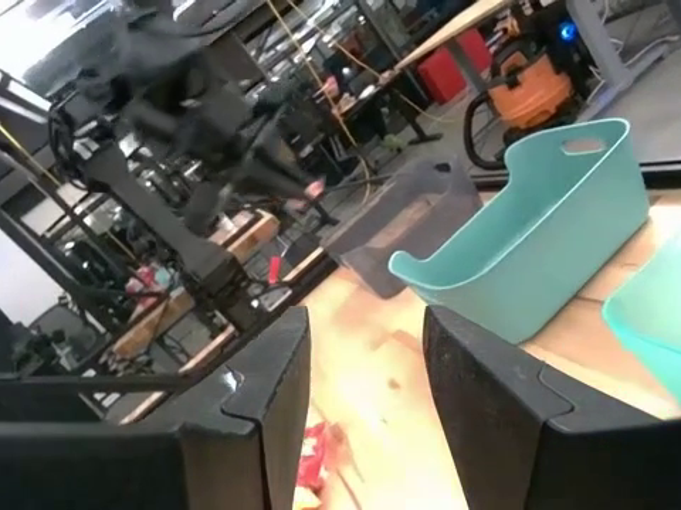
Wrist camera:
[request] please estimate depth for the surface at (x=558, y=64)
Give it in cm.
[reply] Depth: 284.7 cm.
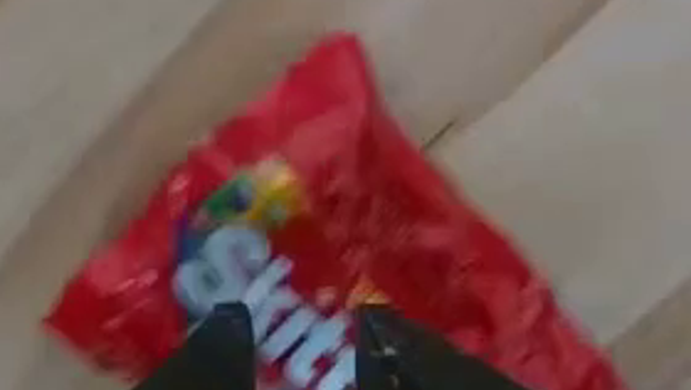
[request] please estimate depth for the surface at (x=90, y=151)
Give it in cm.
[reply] Depth: 12.5 cm.
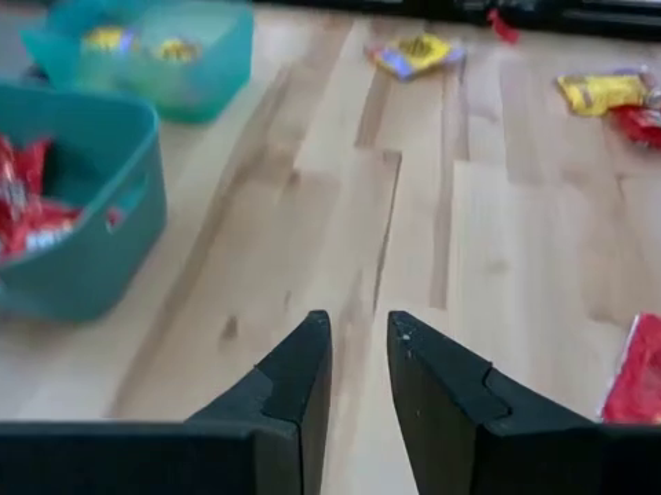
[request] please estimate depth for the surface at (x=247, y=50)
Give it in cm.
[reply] Depth: 43.8 cm.
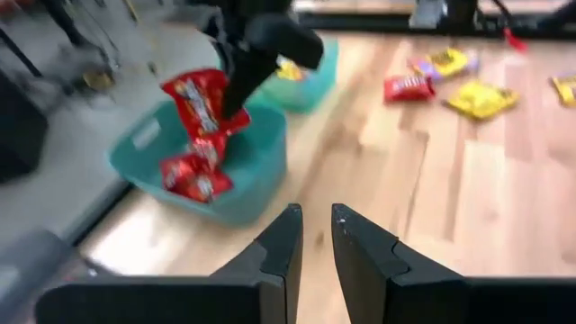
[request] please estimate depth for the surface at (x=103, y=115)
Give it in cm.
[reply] Depth: 223.2 cm.
